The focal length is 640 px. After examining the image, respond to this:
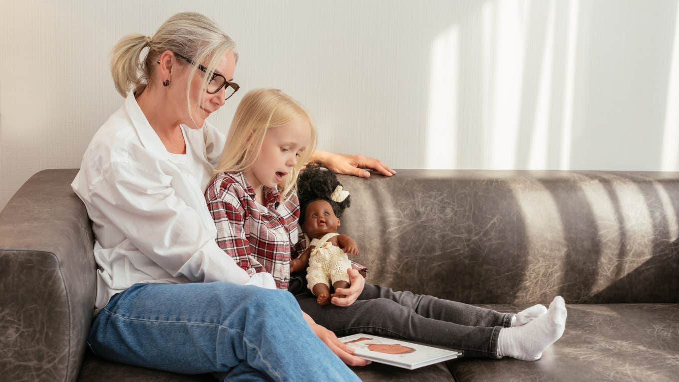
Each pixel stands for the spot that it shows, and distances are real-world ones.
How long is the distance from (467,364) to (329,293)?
406mm

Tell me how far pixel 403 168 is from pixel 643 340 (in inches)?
36.2

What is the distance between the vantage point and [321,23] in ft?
6.80

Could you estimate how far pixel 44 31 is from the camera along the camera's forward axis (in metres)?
1.92

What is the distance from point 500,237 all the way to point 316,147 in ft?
2.07

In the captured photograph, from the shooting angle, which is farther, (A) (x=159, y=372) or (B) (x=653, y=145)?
(B) (x=653, y=145)

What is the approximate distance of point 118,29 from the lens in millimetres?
1953

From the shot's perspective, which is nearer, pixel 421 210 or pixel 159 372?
pixel 159 372

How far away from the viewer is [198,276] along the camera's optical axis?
1.43 meters

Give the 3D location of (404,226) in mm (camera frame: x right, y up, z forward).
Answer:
(195, -106, 1915)

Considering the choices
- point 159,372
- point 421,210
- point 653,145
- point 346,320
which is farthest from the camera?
point 653,145

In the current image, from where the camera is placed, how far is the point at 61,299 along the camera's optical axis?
3.66 feet

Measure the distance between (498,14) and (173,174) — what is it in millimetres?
1270

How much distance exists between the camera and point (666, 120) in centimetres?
231

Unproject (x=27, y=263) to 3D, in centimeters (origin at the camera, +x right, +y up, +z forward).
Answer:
(-54, -12, 110)

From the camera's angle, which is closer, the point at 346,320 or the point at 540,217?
the point at 346,320

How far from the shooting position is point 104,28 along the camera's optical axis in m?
1.95

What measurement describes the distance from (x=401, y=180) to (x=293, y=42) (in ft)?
1.86

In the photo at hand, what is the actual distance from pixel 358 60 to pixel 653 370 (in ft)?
4.10

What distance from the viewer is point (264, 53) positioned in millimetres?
2053

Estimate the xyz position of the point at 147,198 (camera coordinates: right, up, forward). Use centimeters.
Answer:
(-41, -2, 138)

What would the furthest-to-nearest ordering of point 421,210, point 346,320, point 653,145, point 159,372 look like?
1. point 653,145
2. point 421,210
3. point 346,320
4. point 159,372

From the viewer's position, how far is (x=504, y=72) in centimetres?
220
